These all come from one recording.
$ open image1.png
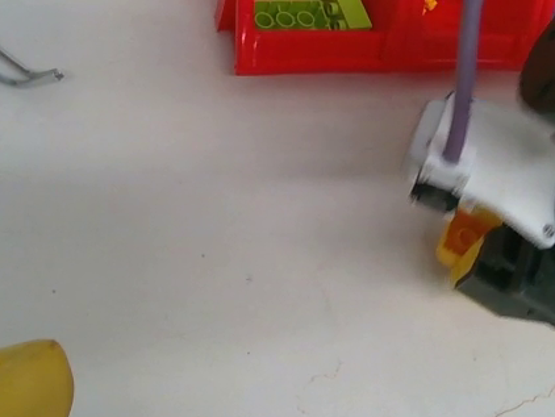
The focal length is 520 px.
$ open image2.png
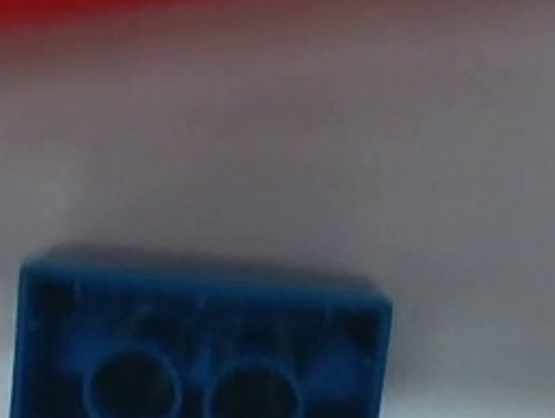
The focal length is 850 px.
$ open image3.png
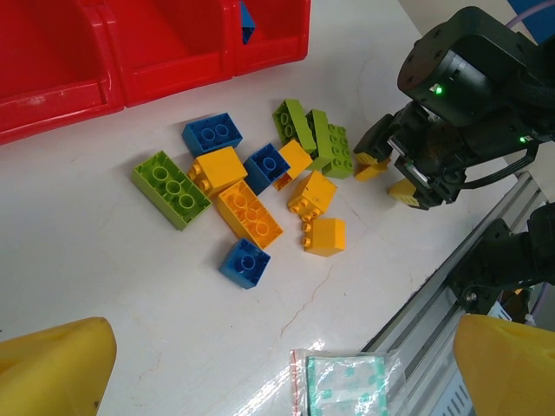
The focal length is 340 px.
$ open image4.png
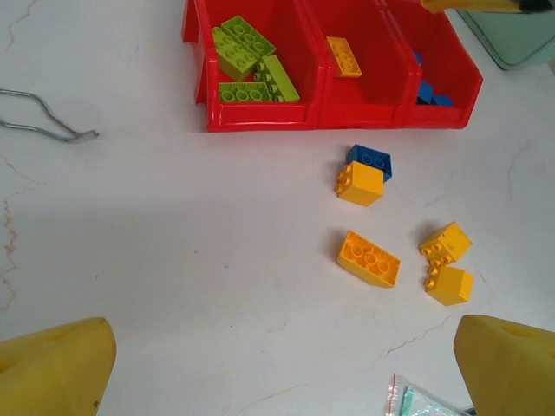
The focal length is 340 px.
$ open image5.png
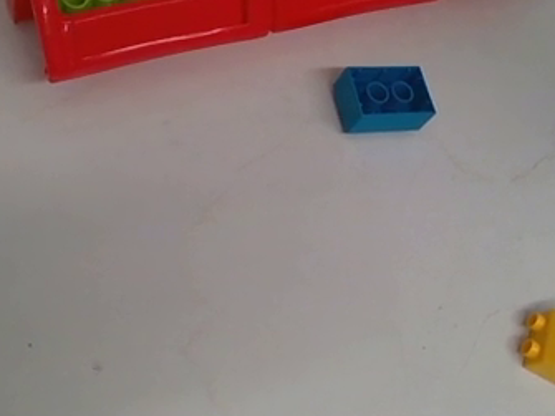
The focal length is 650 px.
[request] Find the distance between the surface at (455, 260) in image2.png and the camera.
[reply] around 5 inches
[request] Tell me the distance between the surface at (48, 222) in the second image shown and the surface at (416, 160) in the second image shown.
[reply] around 2 inches
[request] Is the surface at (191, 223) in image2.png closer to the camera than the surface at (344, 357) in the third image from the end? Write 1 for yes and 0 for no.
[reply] 1
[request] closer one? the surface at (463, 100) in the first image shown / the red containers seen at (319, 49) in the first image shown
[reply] the surface at (463, 100) in the first image shown
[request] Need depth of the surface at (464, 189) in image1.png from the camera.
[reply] around 9 inches
